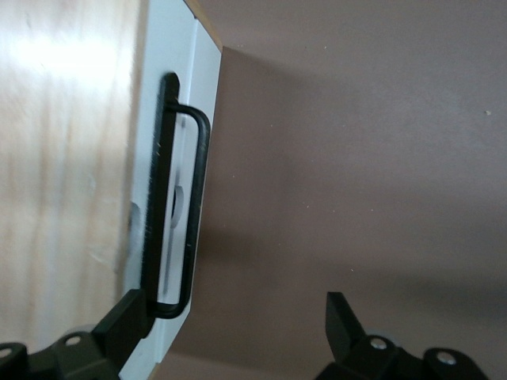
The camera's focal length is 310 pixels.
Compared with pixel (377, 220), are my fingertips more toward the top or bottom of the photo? bottom
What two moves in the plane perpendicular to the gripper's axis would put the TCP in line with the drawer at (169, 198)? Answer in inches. 2.0 in left, 2.1 in up
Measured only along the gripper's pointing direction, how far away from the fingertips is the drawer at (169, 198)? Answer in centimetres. 6.2 cm
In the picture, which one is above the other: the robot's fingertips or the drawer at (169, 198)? the drawer at (169, 198)
